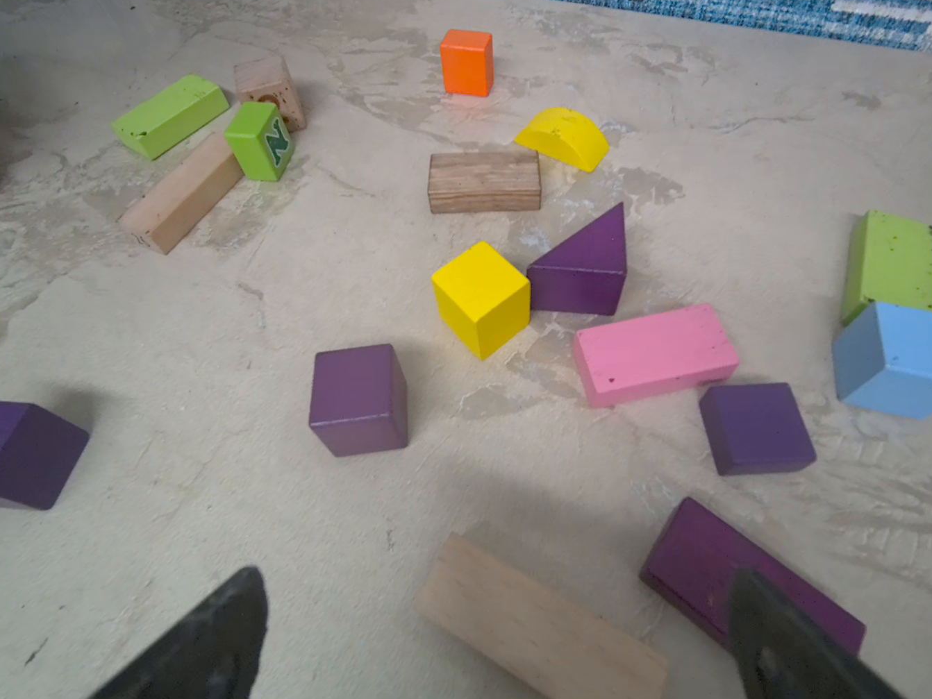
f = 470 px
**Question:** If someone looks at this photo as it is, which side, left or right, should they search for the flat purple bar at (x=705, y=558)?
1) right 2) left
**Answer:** 1)

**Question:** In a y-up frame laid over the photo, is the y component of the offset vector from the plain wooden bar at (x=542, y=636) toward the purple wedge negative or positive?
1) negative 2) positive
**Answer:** 2)

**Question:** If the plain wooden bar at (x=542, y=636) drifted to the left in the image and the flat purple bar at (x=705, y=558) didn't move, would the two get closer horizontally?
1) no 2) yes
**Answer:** 1)

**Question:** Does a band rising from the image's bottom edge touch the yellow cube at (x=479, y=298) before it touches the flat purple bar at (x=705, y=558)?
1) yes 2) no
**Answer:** 2)

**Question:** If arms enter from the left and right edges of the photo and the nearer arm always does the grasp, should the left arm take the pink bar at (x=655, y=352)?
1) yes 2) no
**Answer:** 2)

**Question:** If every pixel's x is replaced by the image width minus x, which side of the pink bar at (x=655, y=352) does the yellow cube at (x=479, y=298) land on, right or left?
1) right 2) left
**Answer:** 1)

